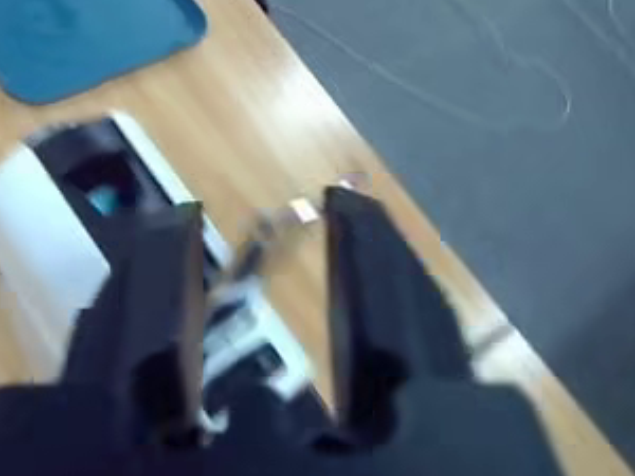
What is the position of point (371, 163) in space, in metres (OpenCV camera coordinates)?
(0.058, -0.081, 0.696)

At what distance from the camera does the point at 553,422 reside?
637 mm

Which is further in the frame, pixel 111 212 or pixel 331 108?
pixel 331 108

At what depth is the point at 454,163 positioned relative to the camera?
180.2 centimetres

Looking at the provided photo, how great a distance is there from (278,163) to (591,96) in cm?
183.3

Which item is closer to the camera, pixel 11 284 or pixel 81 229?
pixel 81 229

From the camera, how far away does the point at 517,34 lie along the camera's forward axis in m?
2.172

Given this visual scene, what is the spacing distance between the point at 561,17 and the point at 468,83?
0.605 meters

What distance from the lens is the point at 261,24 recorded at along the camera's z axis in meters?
0.723

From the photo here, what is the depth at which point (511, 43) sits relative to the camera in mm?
2132

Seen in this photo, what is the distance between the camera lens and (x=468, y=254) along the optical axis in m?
1.681

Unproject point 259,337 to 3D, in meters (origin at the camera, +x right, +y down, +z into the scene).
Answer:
(-0.030, 0.050, 0.316)

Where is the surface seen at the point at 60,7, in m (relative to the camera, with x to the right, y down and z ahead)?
(-0.262, -0.236, 0.621)

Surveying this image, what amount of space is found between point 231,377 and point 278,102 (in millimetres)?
437

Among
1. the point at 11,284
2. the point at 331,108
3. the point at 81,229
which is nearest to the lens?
the point at 81,229

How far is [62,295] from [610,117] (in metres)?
2.190

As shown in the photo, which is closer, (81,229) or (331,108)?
(81,229)

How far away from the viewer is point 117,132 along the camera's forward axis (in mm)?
345

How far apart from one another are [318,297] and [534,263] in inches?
50.86

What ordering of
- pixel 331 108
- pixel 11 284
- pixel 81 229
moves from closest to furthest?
pixel 81 229 < pixel 11 284 < pixel 331 108

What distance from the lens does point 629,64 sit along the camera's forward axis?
2340 mm

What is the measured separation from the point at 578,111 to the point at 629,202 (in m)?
0.333

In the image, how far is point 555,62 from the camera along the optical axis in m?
2.180
